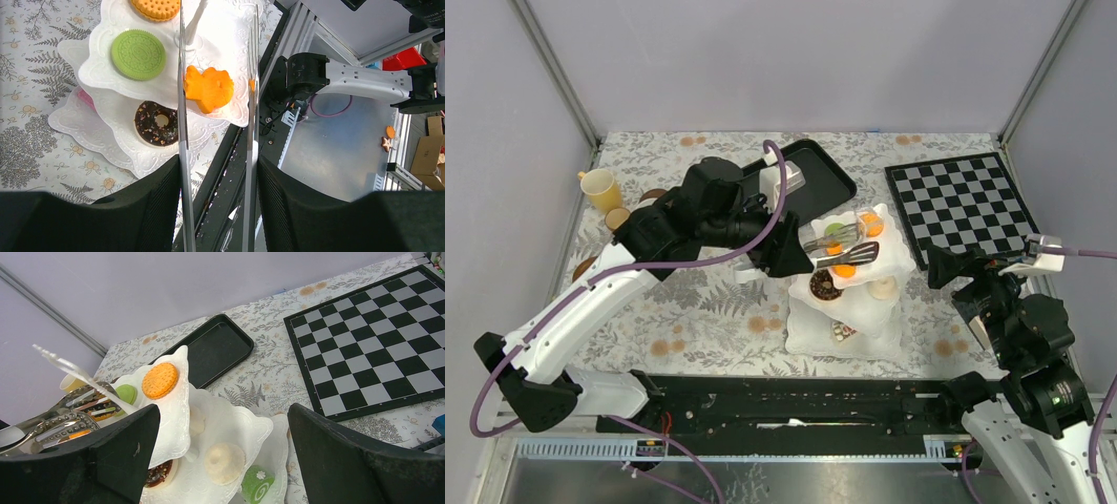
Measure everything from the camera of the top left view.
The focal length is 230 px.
Prompt: How much reach is still needed along the approach axis to get level with the white stand seen at (x=96, y=68)?
Response: About 7 centimetres.

Prompt: Is the white stand seen at (x=96, y=68) left or right of the gripper, and by how much?
Response: Left by 10 centimetres.

Prompt: How far away from the viewer does the orange cake seen at (x=209, y=88) sit?
Response: About 20 centimetres.

Prompt: how much to nudge the hand left or right for the orange cake seen at (x=209, y=88)
Response: Left by 1 centimetre.

